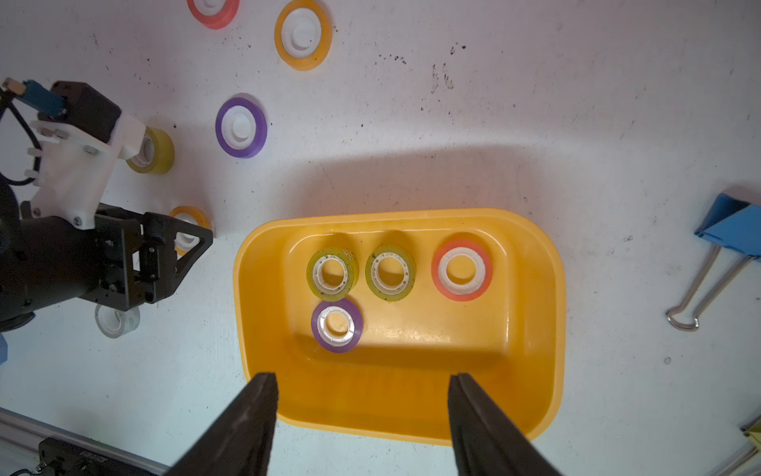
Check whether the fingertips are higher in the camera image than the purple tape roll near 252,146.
no
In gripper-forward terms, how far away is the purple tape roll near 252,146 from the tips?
21.1cm
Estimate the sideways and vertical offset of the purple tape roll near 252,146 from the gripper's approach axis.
left 12.0cm, up 4.6cm
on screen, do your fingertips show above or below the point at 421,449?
above
